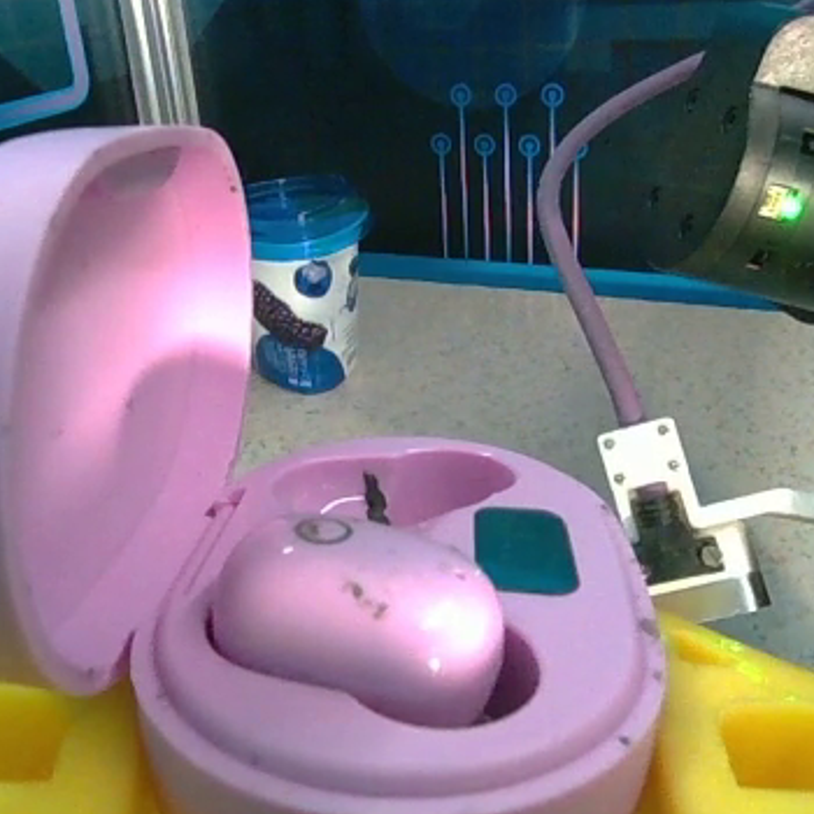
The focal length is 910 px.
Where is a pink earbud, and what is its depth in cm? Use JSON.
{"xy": [368, 610], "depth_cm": 6.7}
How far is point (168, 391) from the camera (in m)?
0.101
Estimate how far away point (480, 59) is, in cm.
68.9
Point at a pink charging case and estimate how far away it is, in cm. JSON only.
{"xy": [68, 368], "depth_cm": 8.2}
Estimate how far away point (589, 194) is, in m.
0.698
